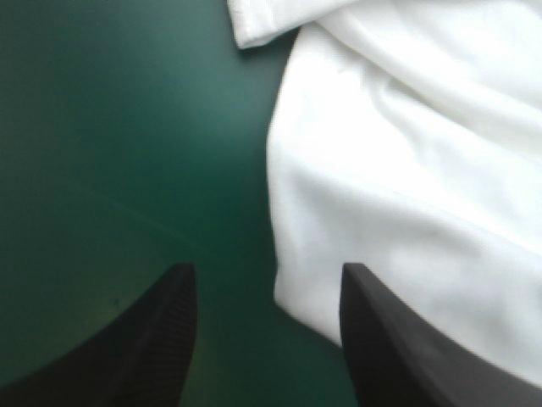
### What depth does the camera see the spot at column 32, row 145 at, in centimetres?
16.9 centimetres

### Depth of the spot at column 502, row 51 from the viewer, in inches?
6.8 inches

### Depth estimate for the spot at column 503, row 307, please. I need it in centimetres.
17.5 centimetres

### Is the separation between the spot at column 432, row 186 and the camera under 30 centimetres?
Yes

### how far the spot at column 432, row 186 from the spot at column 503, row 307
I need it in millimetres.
58 millimetres

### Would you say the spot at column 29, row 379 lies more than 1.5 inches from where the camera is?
Yes

